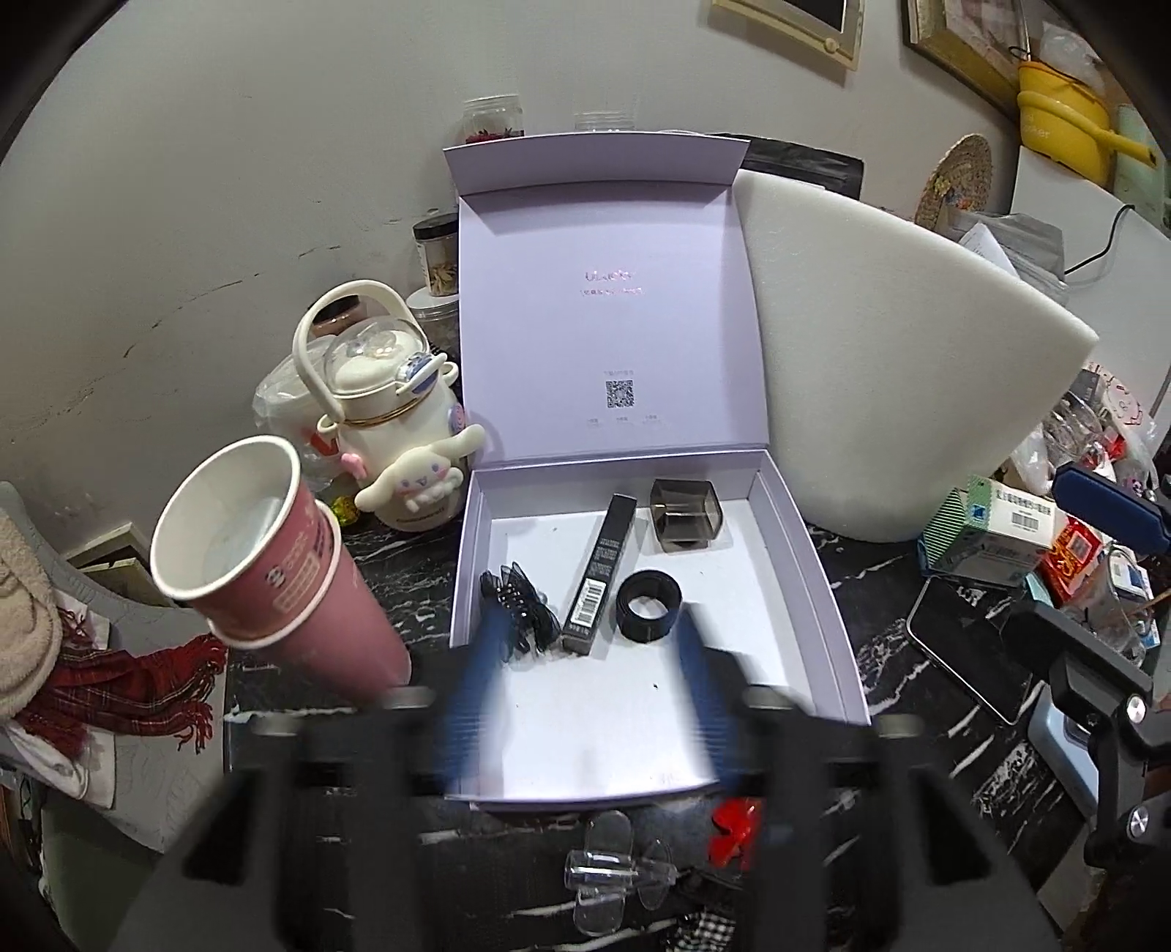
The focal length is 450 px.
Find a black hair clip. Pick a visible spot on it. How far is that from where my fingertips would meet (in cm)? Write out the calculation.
Where the fingertips would meet: at (582, 612), depth ≈ 13.1 cm
Black hair clip: at (514, 593), depth ≈ 28.0 cm
Forward = object depth − fingertip depth = 28.0 − 13.1 = 14.9 cm
Right of the fingertips ≈ -4.4 cm
Down from the fingertips ≈ 2.8 cm
Total distance = √(forward² + right² + down²) = √(14.9² + (-4.4)² + 2.8²) = 15.8 cm
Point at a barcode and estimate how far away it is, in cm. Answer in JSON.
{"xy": [587, 606], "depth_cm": 27.2}
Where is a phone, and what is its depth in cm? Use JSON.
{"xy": [957, 633], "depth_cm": 24.9}
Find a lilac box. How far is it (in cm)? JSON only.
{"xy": [612, 335], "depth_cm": 30.6}
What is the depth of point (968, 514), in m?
0.24
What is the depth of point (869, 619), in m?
0.28
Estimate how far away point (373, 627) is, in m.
0.21
